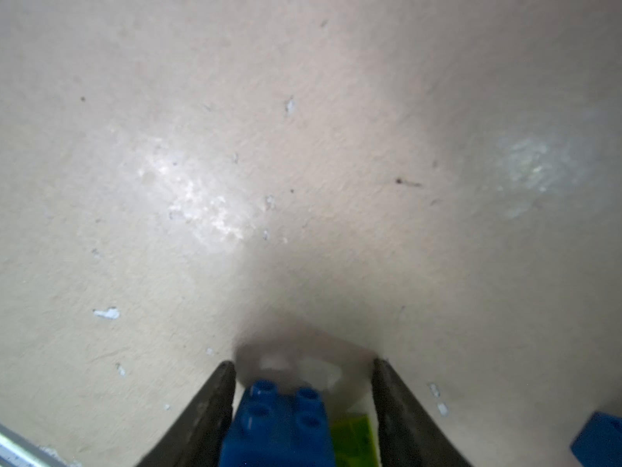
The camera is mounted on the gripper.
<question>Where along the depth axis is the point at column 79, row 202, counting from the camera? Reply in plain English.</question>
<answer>Looks like 8.5 centimeters.</answer>
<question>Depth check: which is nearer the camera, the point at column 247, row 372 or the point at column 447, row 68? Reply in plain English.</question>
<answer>The point at column 447, row 68 is closer to the camera.</answer>
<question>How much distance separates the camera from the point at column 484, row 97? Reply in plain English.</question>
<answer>It's 7.5 centimeters away.</answer>
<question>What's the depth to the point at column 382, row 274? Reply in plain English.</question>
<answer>The point at column 382, row 274 sits about 9.0 centimeters away.</answer>
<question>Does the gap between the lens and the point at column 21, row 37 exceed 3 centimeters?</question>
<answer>Yep.</answer>
